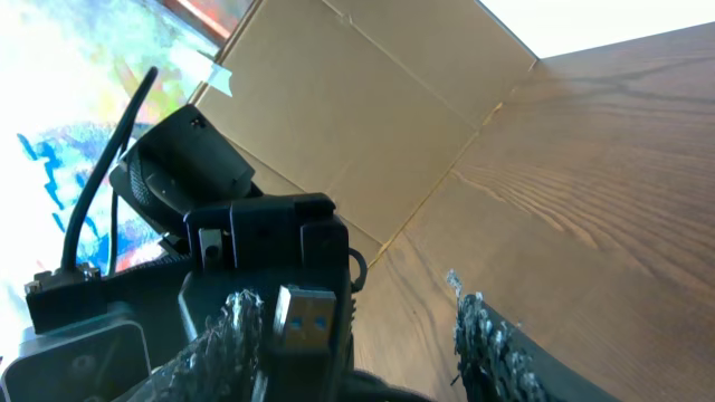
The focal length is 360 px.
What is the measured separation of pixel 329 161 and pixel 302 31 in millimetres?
303

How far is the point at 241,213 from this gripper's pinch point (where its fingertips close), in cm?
7.5

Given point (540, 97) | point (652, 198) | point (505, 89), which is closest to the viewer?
point (652, 198)

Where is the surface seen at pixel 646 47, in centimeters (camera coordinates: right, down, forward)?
(46.7, -24.2, 57.4)

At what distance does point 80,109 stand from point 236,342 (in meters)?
0.990

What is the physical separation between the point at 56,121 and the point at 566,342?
106.9 cm

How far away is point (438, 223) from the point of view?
2.641 ft

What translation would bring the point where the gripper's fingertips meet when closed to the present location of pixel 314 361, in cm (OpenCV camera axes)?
(-1.2, 1.3, 1.3)

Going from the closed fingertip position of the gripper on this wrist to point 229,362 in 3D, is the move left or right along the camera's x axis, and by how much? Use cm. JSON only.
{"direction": "left", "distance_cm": 2.5}

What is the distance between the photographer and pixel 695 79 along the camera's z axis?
45.8 centimetres

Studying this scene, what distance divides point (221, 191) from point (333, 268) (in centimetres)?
10.3

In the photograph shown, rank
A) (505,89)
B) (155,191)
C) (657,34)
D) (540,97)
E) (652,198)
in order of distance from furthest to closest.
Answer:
(505,89) > (540,97) > (657,34) > (652,198) > (155,191)

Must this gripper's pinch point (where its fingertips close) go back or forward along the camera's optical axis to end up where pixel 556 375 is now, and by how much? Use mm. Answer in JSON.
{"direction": "back", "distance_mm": 38}

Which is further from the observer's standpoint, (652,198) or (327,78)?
(327,78)

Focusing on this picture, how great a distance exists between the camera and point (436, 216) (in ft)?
2.730

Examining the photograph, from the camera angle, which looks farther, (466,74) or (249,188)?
(466,74)

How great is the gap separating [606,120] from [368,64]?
1.649ft

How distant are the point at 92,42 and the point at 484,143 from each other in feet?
2.990

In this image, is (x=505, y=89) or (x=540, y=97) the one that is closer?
(x=540, y=97)

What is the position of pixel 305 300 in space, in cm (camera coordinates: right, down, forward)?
(-1.6, 3.3, 11.8)

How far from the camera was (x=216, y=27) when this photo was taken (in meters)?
0.808

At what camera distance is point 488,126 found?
34.60 inches

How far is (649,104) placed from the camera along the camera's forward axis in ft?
1.628

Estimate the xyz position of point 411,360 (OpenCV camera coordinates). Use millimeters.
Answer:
(96, 268, 600)

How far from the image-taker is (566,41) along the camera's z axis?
0.747 meters

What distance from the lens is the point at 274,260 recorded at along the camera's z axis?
15.0 centimetres

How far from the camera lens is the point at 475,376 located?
0.085 metres
